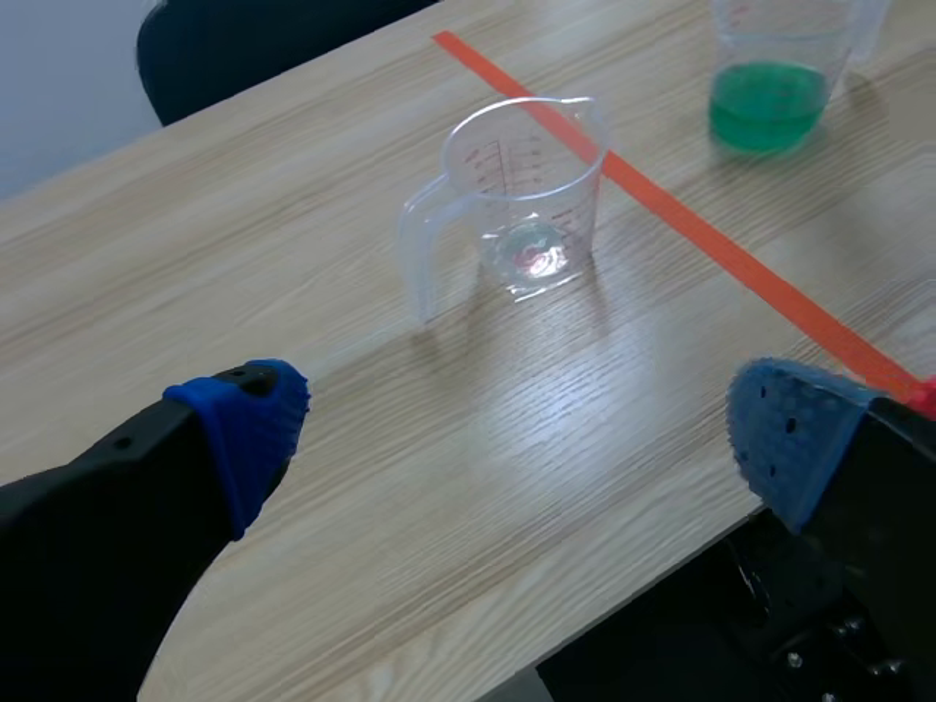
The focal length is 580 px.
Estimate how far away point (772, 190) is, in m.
0.38
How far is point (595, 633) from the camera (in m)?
0.46
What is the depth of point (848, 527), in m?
0.09
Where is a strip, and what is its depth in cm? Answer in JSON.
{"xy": [859, 357], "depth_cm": 30.6}
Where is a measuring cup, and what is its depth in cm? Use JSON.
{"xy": [541, 201], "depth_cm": 29.6}
